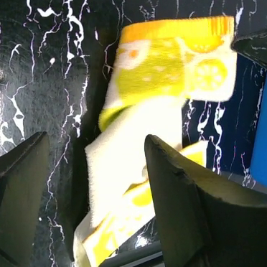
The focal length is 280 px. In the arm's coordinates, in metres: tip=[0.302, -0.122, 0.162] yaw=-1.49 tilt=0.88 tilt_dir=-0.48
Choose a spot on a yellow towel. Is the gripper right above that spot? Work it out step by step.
Yellow towel: at (171, 67)
Going straight down, the gripper lands at: (14, 103)
Gap right in the picture: about 0.146 m
Gap up in the picture: about 0.036 m
Picture right, in the arm's axes = (cos(yaw), sin(yaw)) = (cos(-1.49), sin(-1.49)) = (0.081, -0.997)
Picture up, in the arm's axes = (-sin(yaw), cos(yaw)) = (0.997, 0.081)
Move = gap right * picture right + gap up * picture up = 0.146 * (0.081, -0.997) + 0.036 * (0.997, 0.081) = (0.048, -0.143) m
New position = tip + move = (0.302, -0.122) + (0.048, -0.143) = (0.350, -0.265) m
Length of the move = sqrt(0.048^2 + (-0.143)^2) = 0.151 m
Lined up (within 0.02 m)? 0.151 >= 0.02, so no
